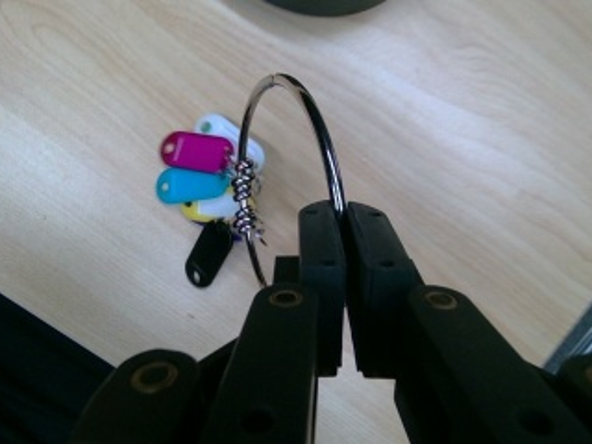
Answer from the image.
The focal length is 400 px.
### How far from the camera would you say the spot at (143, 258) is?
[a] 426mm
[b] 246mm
b

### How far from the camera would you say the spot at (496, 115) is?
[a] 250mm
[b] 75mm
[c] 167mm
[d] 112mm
a

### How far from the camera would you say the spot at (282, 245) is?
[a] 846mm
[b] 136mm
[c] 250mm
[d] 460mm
c

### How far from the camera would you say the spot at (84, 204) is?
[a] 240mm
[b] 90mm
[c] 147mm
a

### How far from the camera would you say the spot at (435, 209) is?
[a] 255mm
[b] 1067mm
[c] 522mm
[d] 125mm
a

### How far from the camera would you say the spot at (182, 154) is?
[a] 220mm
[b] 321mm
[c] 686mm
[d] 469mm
a

